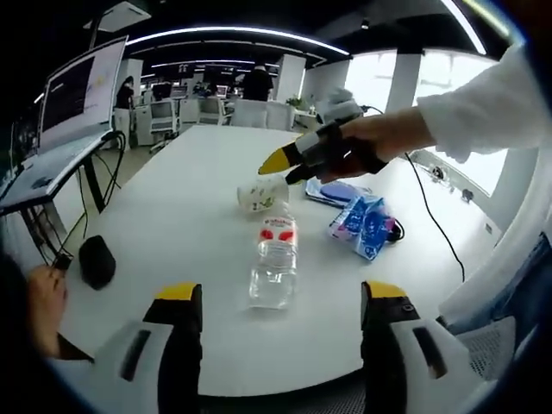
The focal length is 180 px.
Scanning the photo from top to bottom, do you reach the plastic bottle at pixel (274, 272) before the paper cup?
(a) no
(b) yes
a
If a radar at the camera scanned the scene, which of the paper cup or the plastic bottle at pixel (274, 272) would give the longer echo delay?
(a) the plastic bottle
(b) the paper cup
b
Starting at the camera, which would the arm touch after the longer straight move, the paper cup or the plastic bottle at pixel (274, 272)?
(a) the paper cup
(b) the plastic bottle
a
